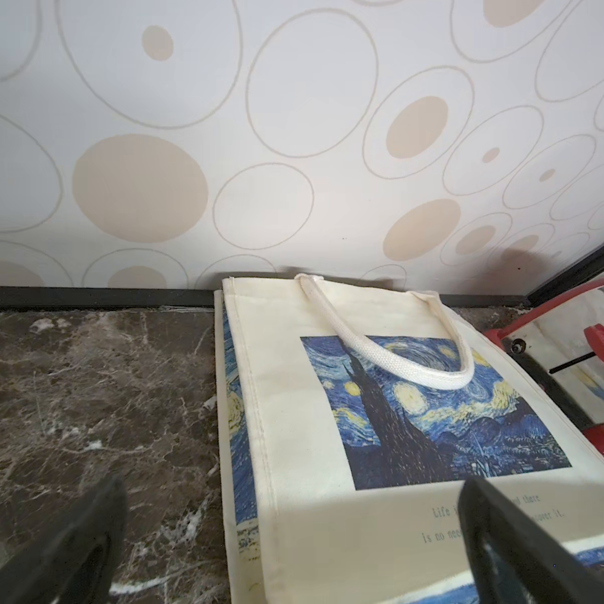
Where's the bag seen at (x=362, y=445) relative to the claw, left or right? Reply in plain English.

Relative to my fingers, the bag seen at (x=362, y=445) is on my right.

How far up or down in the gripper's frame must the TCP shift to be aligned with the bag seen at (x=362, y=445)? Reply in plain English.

The up/down move of the end effector in its own frame that lines it up with the bag seen at (x=362, y=445) is 0.106 m down.

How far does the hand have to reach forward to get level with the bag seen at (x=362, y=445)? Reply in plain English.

The forward distance from the fingertips along the gripper's axis to the bag seen at (x=362, y=445) is 0.109 m.

